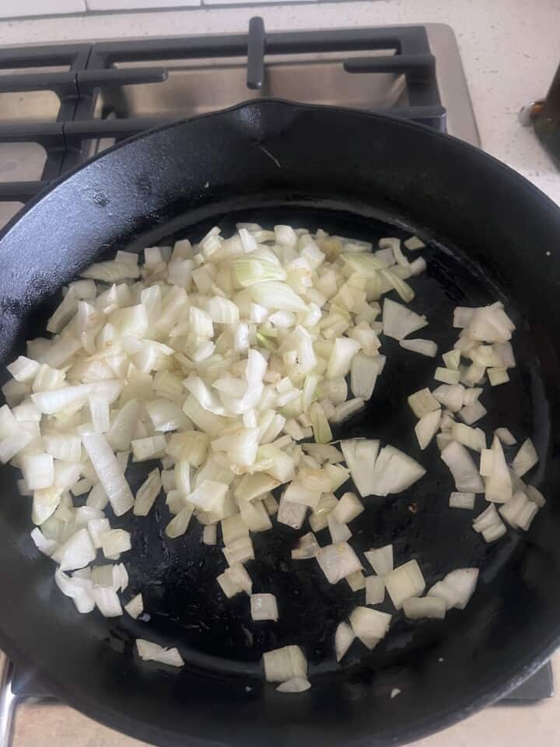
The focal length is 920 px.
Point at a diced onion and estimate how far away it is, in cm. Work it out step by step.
Pixel: (404, 583)
Endpoints: (392, 601), (418, 564)
Size in the image = sqrt((418 - 392)^2 + (601 - 564)^2) = 45 px
True size ≈ 2.0 cm
Distance from the camera = focal length * true size / size in the image = 920 * 2.0 / 45 = 40.9 cm
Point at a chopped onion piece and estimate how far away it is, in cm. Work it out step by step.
Pixel: (108, 472)
Endpoints: (89, 433), (127, 510)
Size in the image = sqrt((127 - 89)^2 + (510 - 433)^2) = 86 px
True size ≈ 4.0 cm
Distance from the camera = focal length * true size / size in the image = 920 * 4.0 / 86 = 42.8 cm
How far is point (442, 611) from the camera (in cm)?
40.5
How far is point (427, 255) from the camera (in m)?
0.50
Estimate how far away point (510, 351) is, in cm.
46.0
